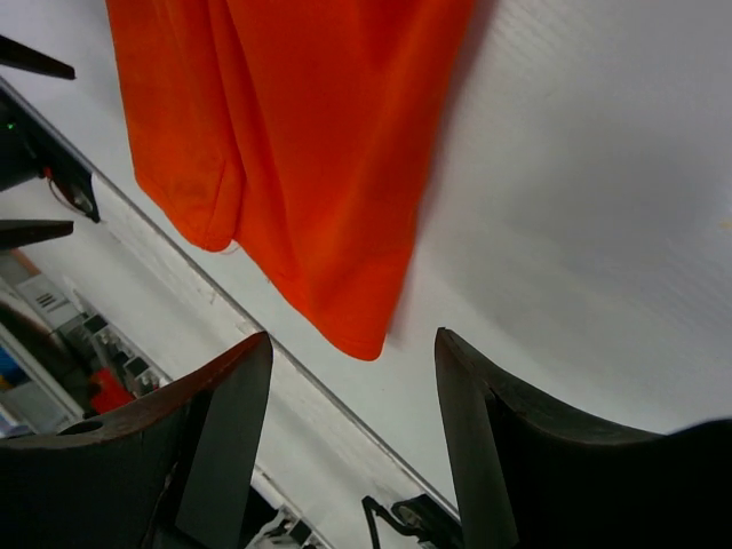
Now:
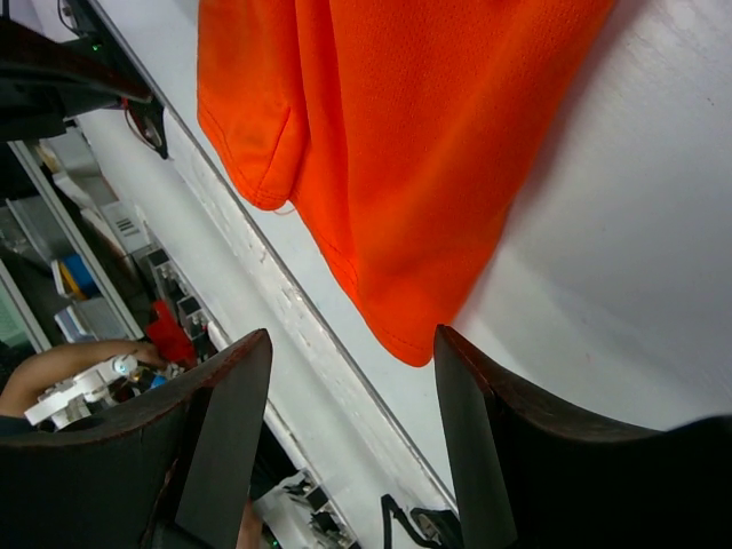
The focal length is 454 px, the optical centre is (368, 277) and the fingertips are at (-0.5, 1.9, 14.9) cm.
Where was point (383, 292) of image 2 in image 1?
[331, 302]
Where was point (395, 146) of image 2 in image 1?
[322, 177]
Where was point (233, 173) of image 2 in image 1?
[179, 224]
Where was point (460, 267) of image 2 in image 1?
[389, 268]
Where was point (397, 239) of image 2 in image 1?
[336, 252]
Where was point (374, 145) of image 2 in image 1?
[304, 178]
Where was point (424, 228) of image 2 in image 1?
[356, 239]
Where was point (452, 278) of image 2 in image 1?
[384, 280]
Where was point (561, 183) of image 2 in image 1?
[450, 181]
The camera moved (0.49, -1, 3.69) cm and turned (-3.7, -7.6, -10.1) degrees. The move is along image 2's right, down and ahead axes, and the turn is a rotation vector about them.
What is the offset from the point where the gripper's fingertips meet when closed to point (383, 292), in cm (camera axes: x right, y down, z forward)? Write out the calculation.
Same point in image 1: (331, 302)
Lens distortion: small
Without the rotation = (331, 302) rotated by (3.7, 7.6, 10.1) degrees = (390, 271)
Parallax in y = 271 - 292 = -21 px
Pixels from centre = 271 - 277 = -6 px
Depth = (focal length * move down - pixels from centre * move ahead) / parallax = (454 * (-1) - (-6) * 3.69) / (-21) = (-454 - (-22.14)) / (-21) = -431.86 / (-21) = 20.6 cm
Right of the camera = (x - centre x) * depth / focal length = (383 - 368) * 20.6 / 454 = 0.7 cm
Down from the camera = (y - centre y) * depth / focal length = (292 - 277) * 20.6 / 454 = 0.7 cm
Offset = (right, down, depth) - fingertips = (0.7, 0.7, 20.6) - (-0.5, 1.9, 14.9) = (1.2, -1.2, 5.7) cm
Would closing now pinch that exact spot? no
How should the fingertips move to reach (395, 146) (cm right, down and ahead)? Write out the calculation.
Same point in image 1: (322, 177)
Lens distortion: small
Without the rotation = (322, 177) rotated by (3.7, 7.6, 10.1) degrees = (403, 145)
Parallax in x = 403 - 395 = 8 px, too small to triangulate
Depth ~ 15.6 cm
Right of the camera = (x - centre x) * depth / focal length = (395 - 368) * 15.6 / 454 = 0.9 cm
Down from the camera = (y - centre y) * depth / focal length = (146 - 277) * 15.6 / 454 = -4.5 cm
Offset = (right, down, depth) - fingertips = (0.9, -4.5, 15.6) - (-0.5, 1.9, 14.9) = (1.4, -6.4, 0.7) cm
Would closing now pinch that exact spot? no
